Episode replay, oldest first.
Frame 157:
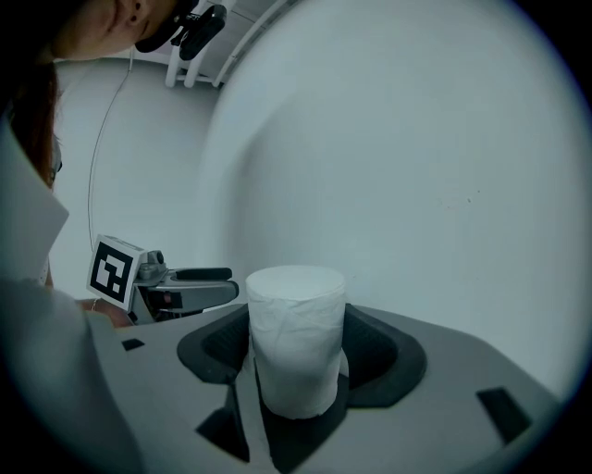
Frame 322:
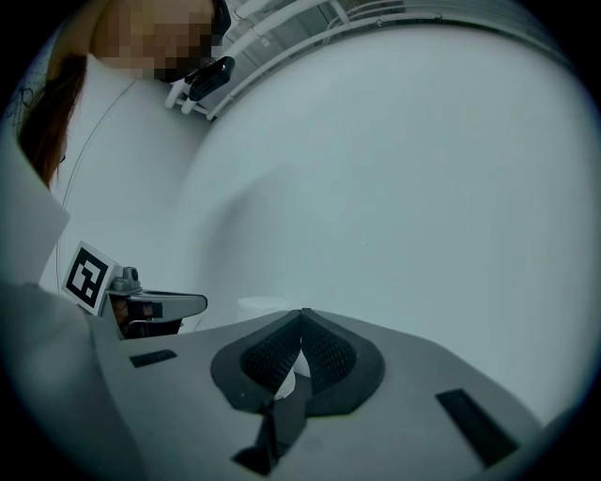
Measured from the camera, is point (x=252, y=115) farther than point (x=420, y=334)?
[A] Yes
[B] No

[A]

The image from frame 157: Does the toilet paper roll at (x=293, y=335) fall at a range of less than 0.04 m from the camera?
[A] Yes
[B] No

[B]

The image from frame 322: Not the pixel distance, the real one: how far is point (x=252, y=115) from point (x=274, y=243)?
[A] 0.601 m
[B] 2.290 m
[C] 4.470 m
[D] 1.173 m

[A]

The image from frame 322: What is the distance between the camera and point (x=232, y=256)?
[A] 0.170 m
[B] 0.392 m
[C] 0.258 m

[C]

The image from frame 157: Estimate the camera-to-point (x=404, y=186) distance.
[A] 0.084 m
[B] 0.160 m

[A]

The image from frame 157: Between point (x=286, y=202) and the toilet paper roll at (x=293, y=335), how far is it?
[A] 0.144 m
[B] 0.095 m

[A]

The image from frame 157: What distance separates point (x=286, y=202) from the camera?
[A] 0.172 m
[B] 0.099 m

[A]

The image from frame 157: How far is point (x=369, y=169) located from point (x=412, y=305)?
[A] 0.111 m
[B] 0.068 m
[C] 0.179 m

[A]

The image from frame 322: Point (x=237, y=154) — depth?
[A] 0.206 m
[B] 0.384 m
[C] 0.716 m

[B]

